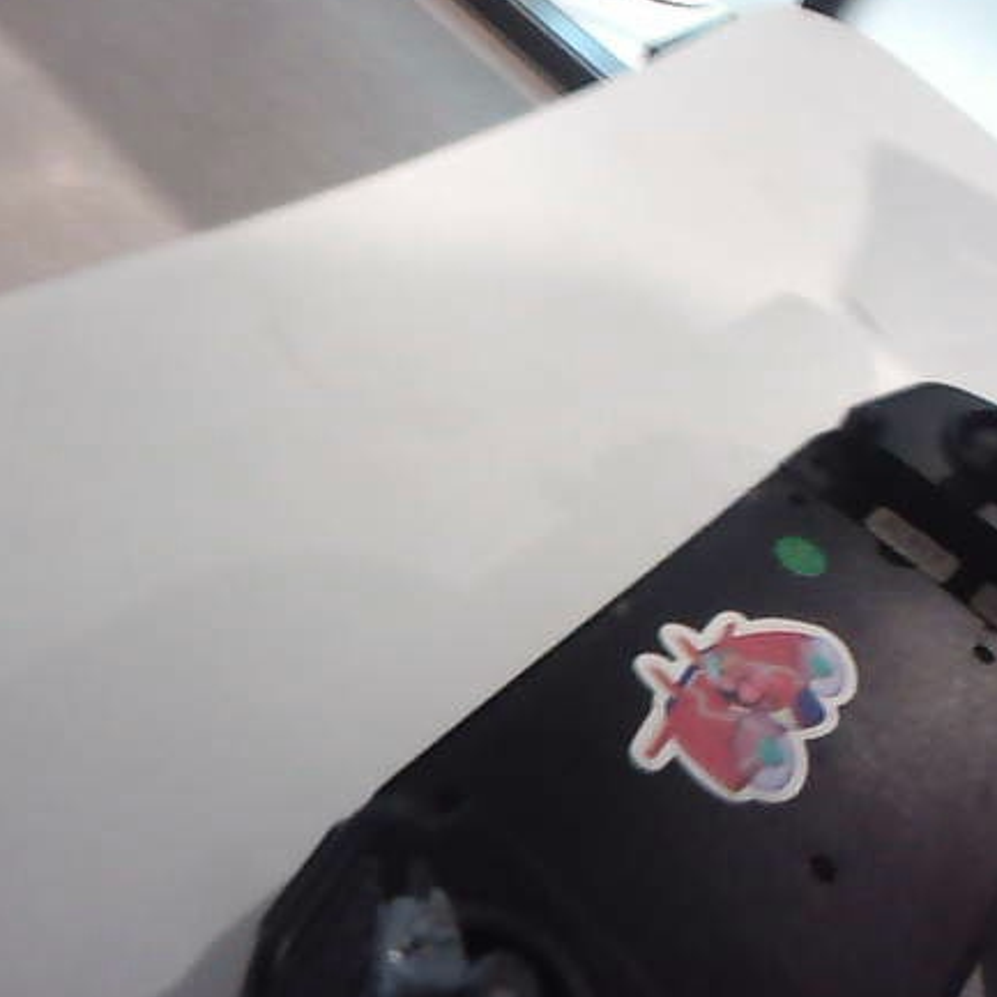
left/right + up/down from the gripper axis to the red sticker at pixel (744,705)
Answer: right by 5.3 centimeters and down by 4.4 centimeters
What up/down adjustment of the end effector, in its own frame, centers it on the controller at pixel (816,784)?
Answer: down by 5.2 centimeters
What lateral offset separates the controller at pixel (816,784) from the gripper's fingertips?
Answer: right by 6.4 centimeters
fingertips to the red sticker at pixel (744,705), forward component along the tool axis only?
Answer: 7.8 centimeters
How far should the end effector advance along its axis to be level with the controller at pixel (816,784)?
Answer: 6.8 centimeters
